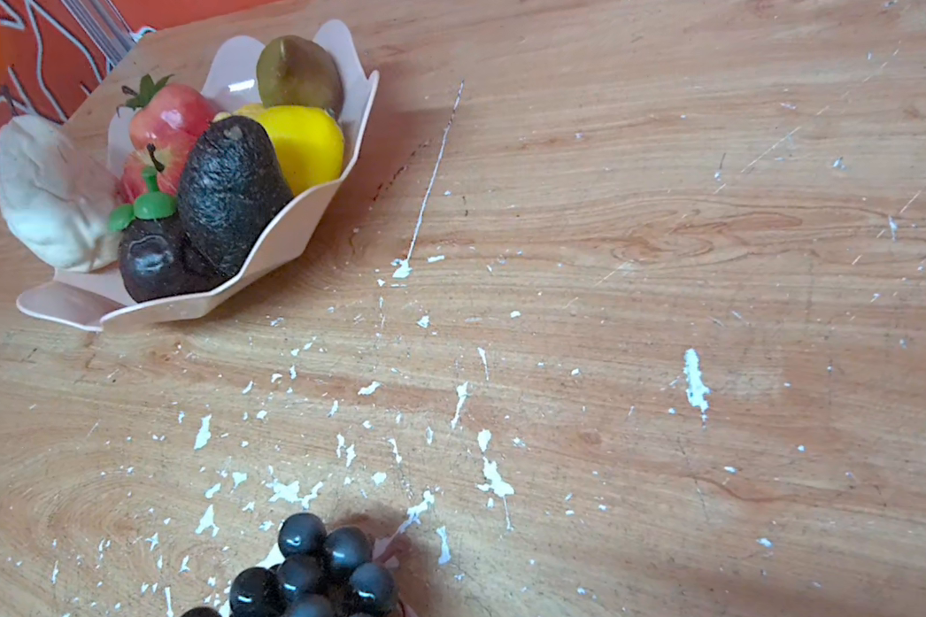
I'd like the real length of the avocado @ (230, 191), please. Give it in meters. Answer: 0.066
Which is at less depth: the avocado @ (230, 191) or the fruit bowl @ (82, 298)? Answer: avocado
